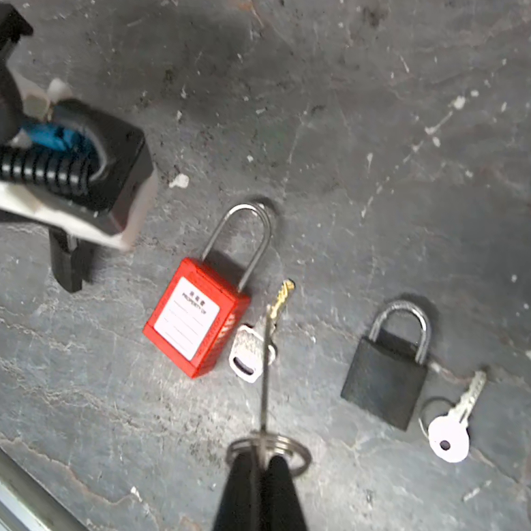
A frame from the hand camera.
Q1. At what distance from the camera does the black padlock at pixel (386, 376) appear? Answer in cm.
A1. 20.6 cm

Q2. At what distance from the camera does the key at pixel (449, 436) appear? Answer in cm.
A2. 20.3 cm

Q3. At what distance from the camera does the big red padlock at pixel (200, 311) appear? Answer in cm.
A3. 23.4 cm

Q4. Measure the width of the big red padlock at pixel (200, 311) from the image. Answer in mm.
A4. 41 mm

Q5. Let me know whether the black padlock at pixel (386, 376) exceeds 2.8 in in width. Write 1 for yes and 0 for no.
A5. 0

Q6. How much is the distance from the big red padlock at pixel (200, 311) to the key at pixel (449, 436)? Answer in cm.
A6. 12.7 cm

